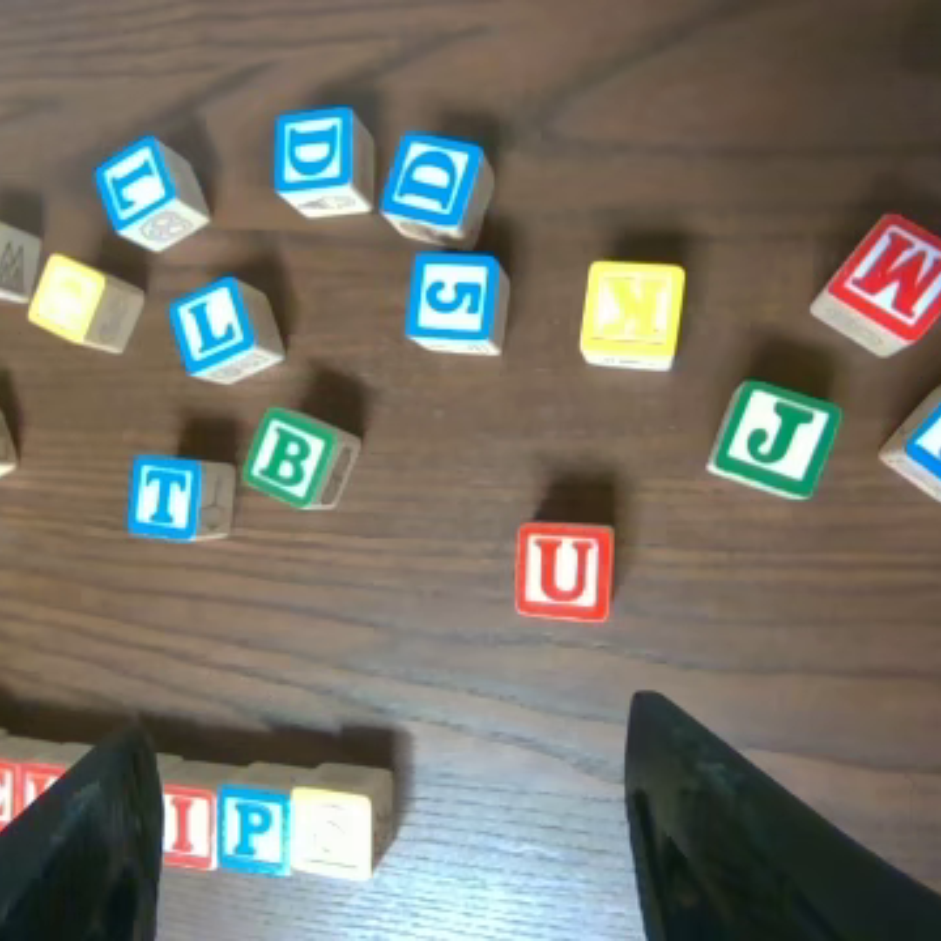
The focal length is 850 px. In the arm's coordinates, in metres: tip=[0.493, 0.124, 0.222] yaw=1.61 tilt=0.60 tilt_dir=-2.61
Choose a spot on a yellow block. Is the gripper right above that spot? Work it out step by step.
Yellow block: at (631, 309)
Where the gripper would land: (551, 624)
Gap right in the image ≈ 0.028 m
Gap up in the image ≈ 0.102 m
Image right, in the arm's axes = (cos(yaw), sin(yaw)) = (cos(1.61), sin(1.61)) = (-0.039, 0.999)
Image up, in the arm's axes = (-sin(yaw), cos(yaw)) = (-0.999, -0.039)
Move = gap right × image right + gap up × image up = 0.028 × (-0.039, 0.999) + 0.102 × (-0.999, -0.039) = (-0.103, 0.024) m
Goal = tip + move = (0.493, 0.124) + (-0.103, 0.024) = (0.390, 0.148) m
Distance to move = √((-0.103)² + 0.024²) = 0.106 m
Lined up (within 0.02 m)? 0.106 ≥ 0.02, so no
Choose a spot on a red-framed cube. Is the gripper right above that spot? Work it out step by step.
Red-framed cube: at (563, 565)
Where the gripper would land: (551, 624)
Gap right in the image ≈ 0.004 m
Gap up in the image ≈ 0.019 m
Image right, in the arm's axes = (cos(yaw), sin(yaw)) = (cos(1.61), sin(1.61)) = (-0.039, 0.999)
Image up, in the arm's axes = (-sin(yaw), cos(yaw)) = (-0.999, -0.039)
Move = gap right × image right + gap up × image up = 0.004 × (-0.039, 0.999) + 0.019 × (-0.999, -0.039) = (-0.019, 0.003) m
Goal = tip + move = (0.493, 0.124) + (-0.019, 0.003) = (0.474, 0.127) m
Distance to move = √((-0.019)² + 0.003²) = 0.019 m
Lined up (within 0.02 m)? 0.019 < 0.02, so yes
